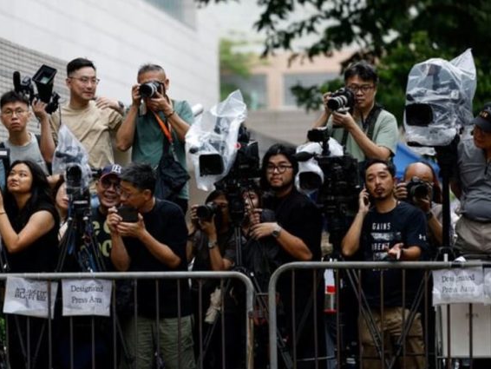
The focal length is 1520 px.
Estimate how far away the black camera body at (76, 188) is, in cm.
1057.0
